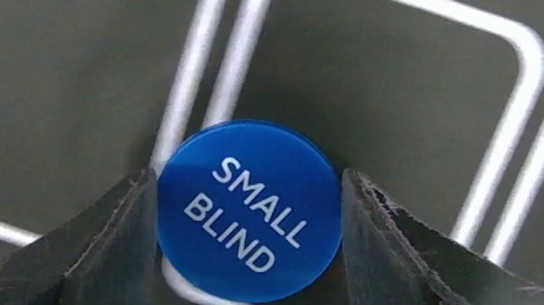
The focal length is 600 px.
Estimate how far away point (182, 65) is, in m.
0.15
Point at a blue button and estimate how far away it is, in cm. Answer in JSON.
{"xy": [250, 187], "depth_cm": 13.8}
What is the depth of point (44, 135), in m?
0.15
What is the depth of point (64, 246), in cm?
9.4
